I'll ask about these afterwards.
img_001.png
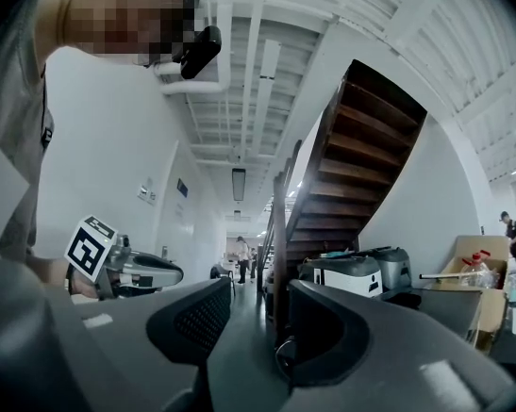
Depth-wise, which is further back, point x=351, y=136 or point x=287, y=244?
I think point x=287, y=244.
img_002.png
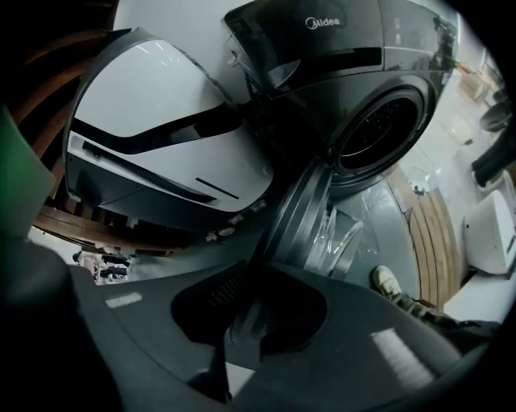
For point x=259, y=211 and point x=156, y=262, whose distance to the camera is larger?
point x=156, y=262
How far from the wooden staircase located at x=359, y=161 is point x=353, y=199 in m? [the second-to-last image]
I get 0.49m.
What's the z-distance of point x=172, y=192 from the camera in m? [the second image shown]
Point x=172, y=192 sits about 0.39m away.
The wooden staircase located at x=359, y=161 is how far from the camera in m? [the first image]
Somewhere near 1.34m.
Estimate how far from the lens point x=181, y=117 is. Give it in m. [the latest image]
It's about 0.25m away.
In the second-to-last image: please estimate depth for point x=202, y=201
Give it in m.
Point x=202, y=201 sits about 2.28m away.
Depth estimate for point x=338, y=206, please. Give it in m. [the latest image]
Estimated at 0.63m.
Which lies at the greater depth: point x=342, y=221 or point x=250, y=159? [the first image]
It's point x=250, y=159.
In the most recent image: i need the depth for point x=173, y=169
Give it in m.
0.33m from the camera.
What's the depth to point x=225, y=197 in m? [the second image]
About 0.54m from the camera.
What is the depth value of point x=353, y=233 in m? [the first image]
It's about 2.10m away.
